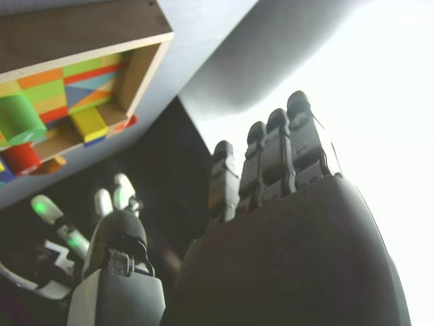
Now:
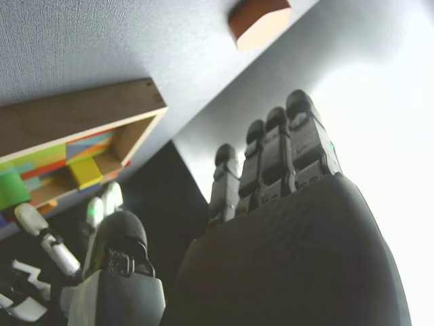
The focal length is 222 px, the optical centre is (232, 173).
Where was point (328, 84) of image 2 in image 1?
[353, 23]
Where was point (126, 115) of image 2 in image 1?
[127, 38]
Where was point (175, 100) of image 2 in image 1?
[181, 35]
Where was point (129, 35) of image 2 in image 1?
out of view
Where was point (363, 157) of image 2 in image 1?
[386, 109]
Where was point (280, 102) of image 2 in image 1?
[297, 47]
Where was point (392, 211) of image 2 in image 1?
[411, 169]
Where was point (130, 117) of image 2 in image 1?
[132, 42]
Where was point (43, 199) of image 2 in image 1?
[50, 152]
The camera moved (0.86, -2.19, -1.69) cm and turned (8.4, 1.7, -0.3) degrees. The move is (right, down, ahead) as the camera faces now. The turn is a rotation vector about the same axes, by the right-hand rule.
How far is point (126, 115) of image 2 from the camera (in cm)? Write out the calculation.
Match in image 1: (127, 38)
Lens distortion: small
Without the rotation = (127, 38) rotated by (-8.4, -1.7, 0.3) degrees = (127, 77)
Shift in y = 77 - 115 = -38 px
Pixels from centre = 77 - 173 = -96 px
Depth = (focal length · move down - pixels from centre · move ahead) / shift = (222 · (-2.19) - (-96) · (-1.69)) / (-38) = (-486.18 - 162.24) / (-38) = -648.42 / (-38) = 17.1 cm
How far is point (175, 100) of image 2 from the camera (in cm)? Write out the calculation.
Match in image 1: (181, 35)
Lens distortion: small
Without the rotation = (181, 35) rotated by (-8.4, -1.7, 0.3) degrees = (179, 76)
Shift in y = 76 - 100 = -24 px
Pixels from centre = 76 - 173 = -97 px
Depth = (focal length · move down - pixels from centre · move ahead) / shift = (222 · (-2.19) - (-97) · (-1.69)) / (-24) = (-486.18 - 163.93) / (-24) = -650.11 / (-24) = 27.1 cm
